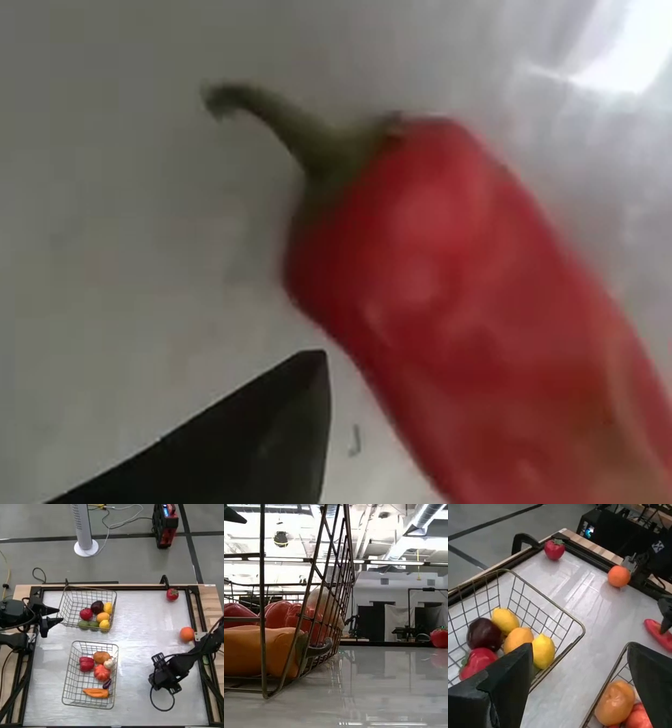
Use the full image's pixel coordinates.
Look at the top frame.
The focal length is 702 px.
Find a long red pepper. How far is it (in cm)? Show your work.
Pixel: (483, 375)
Endpoints: (385, 412), (583, 262)
Span in pixels = sqrt((583 - 385)^2 + (412 - 262)^2) = 248 px
Actual span: about 4.3 cm
Depth = focal length * actual span / span in pixels = 702 * 4.3 / 248 = 12.2 cm
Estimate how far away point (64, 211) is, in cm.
13.3
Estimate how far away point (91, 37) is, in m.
0.12
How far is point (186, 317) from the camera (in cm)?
14.1
